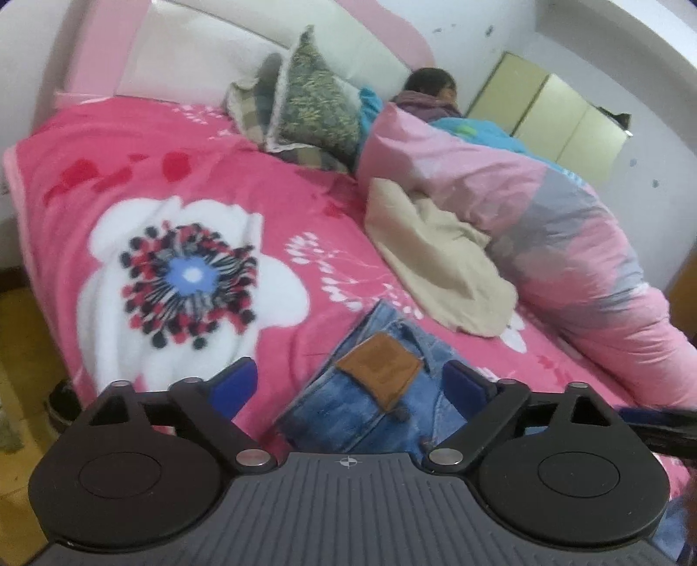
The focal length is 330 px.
Q1. Tell me the distance between the camera and point column 131, row 341. In millimeters, please. Return JSON.
A1. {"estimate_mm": 171}

Q2. Tell me the distance between the camera and point column 270, row 221. In millimeters, please. Return JSON.
A2. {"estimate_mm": 356}

Q3. Tell me the distance between the camera and point column 473, row 167. In millimeters, please. Return JSON.
A3. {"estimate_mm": 529}

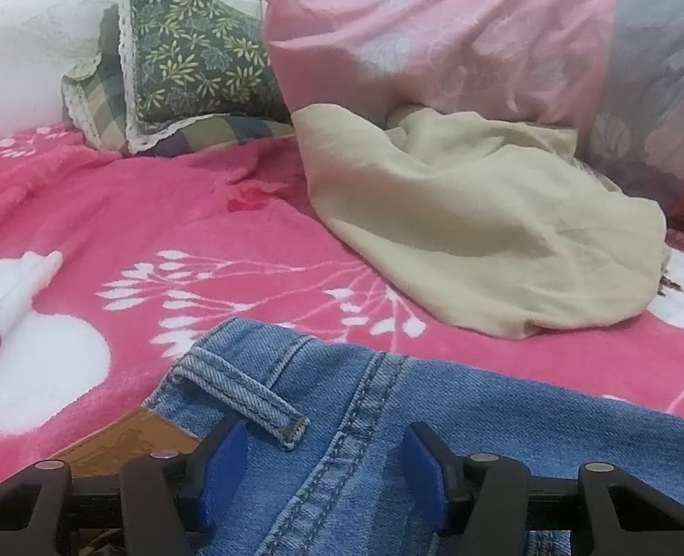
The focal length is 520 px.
Q4. Tell me the distance between the camera and point column 40, row 195. In millimeters, please. Return JSON.
A4. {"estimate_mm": 385}

Q5. Tell me the distance between the camera and point column 311, row 170. In millimeters, please. Return JSON.
A5. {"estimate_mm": 406}

Q6. Tell me the distance between the camera and point column 582, row 375. In millimeters, please. Return JSON.
A6. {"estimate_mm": 245}

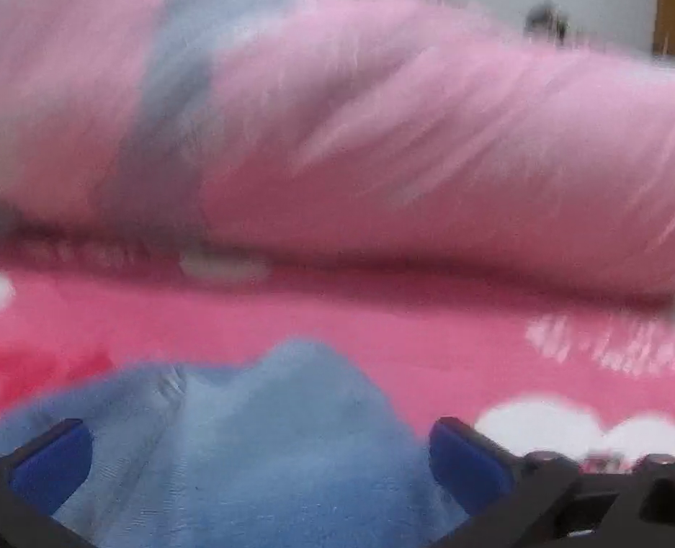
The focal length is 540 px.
Q7. Tell me the distance between the camera and point column 335, row 80. In millimeters, please. Return JSON.
A7. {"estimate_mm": 394}

Q8. Tell me the distance between the camera and point column 176, row 443. In millimeters, please. Return JSON.
A8. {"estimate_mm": 136}

Q9. Tell me the distance between the camera and point column 413, row 6. In millimeters, please. Return JSON.
A9. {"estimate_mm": 429}

